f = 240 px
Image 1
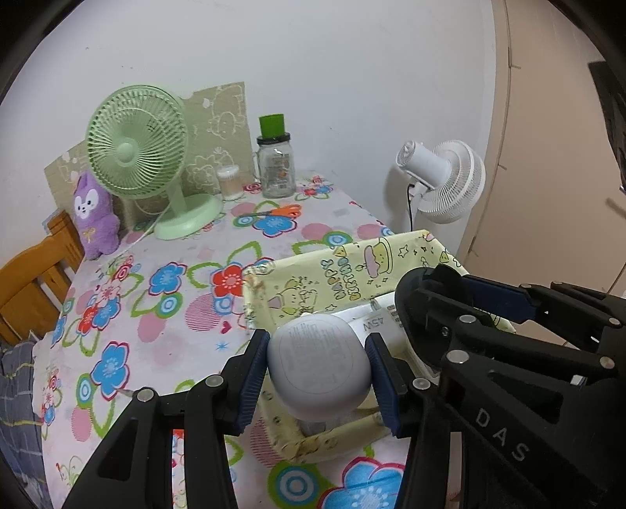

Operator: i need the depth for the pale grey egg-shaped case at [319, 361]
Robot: 9.7 centimeters
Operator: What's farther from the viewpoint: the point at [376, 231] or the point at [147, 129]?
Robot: the point at [376, 231]
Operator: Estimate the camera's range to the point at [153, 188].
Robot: 34.0 centimeters
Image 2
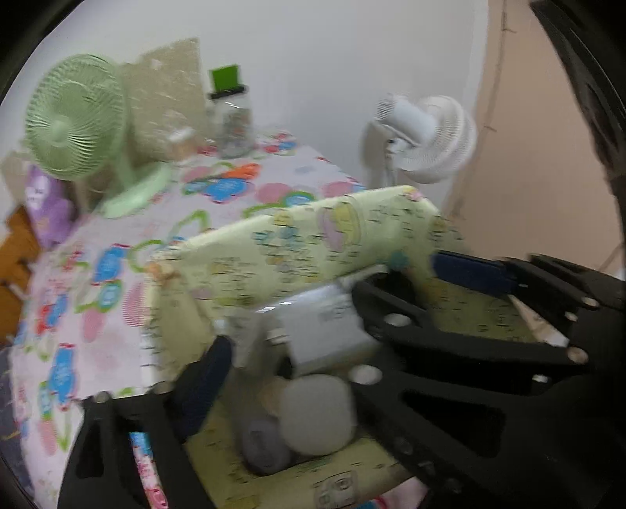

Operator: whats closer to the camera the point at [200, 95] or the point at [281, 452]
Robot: the point at [281, 452]
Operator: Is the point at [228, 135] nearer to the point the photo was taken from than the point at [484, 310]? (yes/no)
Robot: no
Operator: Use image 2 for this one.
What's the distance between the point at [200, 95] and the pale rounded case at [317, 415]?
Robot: 59.3 centimeters
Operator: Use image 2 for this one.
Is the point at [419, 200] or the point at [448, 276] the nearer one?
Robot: the point at [448, 276]
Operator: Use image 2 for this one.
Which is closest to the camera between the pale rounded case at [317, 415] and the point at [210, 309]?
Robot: the pale rounded case at [317, 415]
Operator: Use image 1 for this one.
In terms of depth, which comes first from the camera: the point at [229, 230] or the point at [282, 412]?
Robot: the point at [282, 412]
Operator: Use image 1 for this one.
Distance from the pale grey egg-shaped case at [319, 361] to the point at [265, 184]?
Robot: 47.0 centimeters
